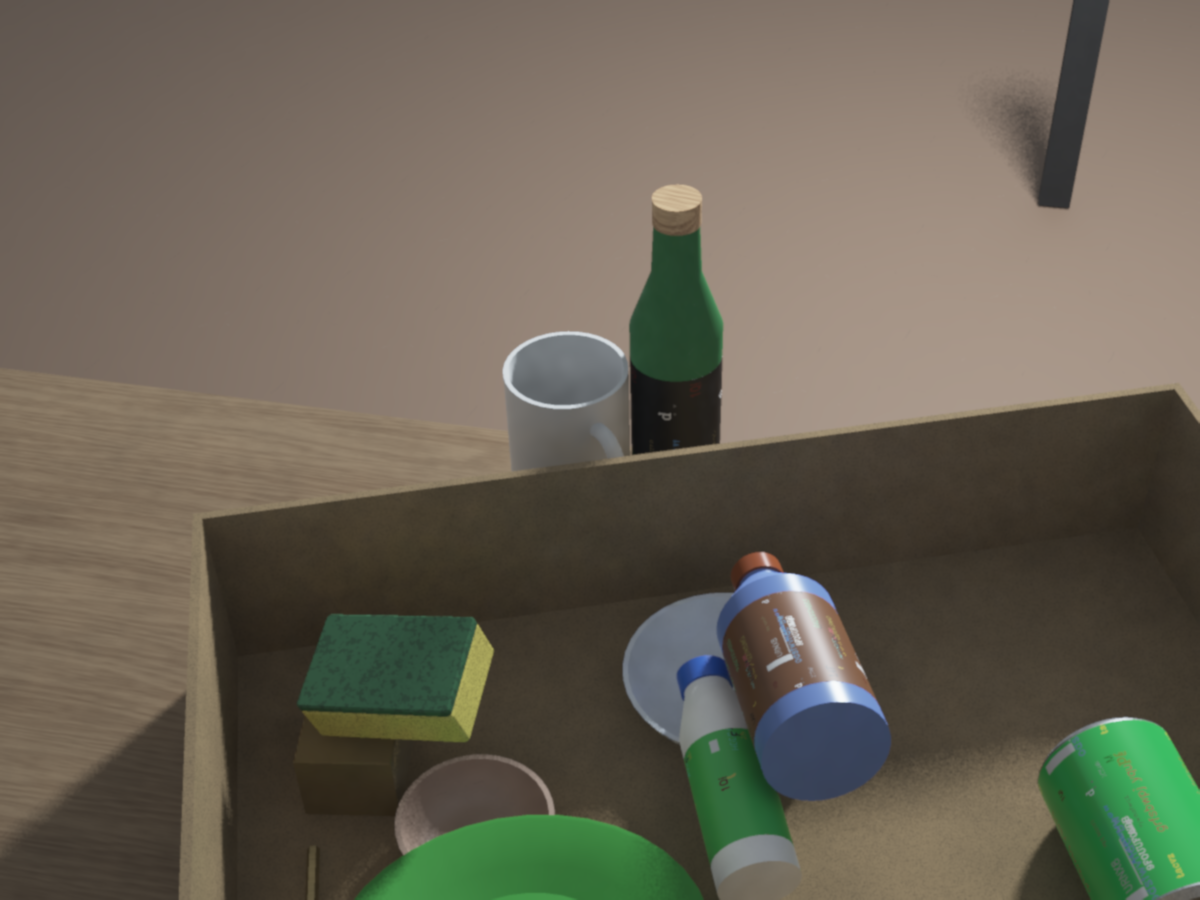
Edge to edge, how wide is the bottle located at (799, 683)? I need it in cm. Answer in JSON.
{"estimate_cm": 6.5}
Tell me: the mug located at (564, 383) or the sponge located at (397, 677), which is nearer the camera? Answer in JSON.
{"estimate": "sponge"}
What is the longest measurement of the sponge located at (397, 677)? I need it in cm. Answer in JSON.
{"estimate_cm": 9.7}
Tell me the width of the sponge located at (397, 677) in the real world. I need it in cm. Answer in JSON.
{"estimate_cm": 6.5}
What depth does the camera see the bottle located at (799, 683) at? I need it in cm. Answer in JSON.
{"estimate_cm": 79.4}
